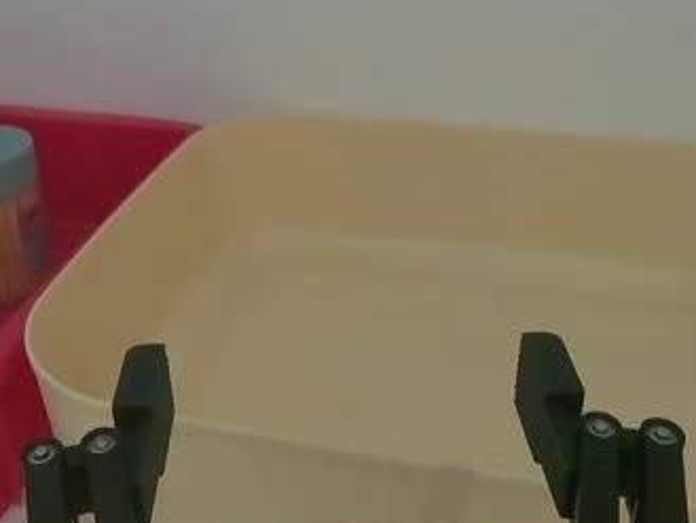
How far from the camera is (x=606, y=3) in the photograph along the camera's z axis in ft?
1.30

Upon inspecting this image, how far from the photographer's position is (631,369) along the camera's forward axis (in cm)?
38.7

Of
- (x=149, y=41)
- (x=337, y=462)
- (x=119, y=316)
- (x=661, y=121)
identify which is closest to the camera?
(x=337, y=462)

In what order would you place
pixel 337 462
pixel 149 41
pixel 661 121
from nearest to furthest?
pixel 337 462 < pixel 661 121 < pixel 149 41

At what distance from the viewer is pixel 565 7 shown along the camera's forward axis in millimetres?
404

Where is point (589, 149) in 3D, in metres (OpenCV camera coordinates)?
(0.124, -0.058, 0.429)

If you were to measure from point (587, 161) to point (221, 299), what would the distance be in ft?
0.66

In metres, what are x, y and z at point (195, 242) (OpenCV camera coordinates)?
(-0.078, -0.010, 0.424)

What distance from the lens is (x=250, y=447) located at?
0.719 ft

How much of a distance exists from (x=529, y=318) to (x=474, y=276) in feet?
0.14

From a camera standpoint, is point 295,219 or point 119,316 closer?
point 119,316

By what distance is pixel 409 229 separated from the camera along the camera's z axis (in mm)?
464

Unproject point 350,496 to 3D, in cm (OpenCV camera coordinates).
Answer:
(0.0, 6.0, 22.1)

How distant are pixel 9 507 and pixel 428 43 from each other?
29.1 centimetres

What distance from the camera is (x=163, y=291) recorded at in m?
0.39

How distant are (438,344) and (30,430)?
18.9 cm

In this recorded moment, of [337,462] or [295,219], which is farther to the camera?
[295,219]

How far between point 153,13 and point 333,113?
0.388 ft

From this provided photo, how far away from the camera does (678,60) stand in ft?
1.32

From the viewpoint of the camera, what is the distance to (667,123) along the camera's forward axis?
0.42 m

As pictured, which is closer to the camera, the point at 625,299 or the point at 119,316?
the point at 119,316

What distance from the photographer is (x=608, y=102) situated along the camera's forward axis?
422 mm

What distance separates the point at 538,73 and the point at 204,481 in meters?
0.28
